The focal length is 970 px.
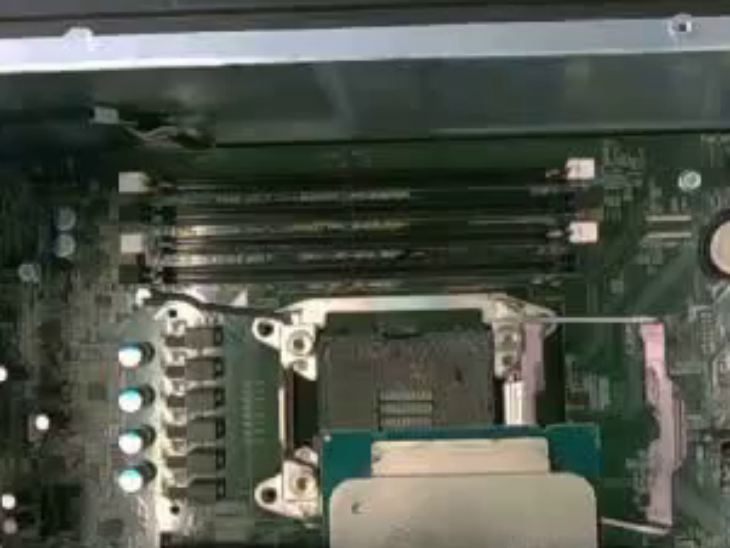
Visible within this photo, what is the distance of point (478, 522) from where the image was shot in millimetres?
155

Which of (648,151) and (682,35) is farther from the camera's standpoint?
(648,151)

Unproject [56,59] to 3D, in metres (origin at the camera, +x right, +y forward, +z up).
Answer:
(-0.059, 0.185, 0.041)

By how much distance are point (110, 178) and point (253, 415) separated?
0.096 m

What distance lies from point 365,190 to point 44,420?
0.130 meters

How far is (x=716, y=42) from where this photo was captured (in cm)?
17.8

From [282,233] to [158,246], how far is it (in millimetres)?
41

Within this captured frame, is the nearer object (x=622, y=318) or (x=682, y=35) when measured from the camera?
(x=682, y=35)

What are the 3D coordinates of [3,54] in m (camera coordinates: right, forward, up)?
(-0.070, 0.186, 0.043)

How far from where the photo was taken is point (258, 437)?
1.084ft

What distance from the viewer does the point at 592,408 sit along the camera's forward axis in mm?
324

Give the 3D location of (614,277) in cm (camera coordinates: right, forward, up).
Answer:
(8.5, 32.4, -0.1)

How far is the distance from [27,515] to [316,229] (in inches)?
5.32

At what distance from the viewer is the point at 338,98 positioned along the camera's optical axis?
0.271m

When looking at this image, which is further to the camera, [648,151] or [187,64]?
[648,151]

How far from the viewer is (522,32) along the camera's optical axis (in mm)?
180

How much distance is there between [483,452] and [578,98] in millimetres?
143

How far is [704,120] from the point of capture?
309 mm

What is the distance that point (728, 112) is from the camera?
295 mm

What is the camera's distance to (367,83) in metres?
0.251
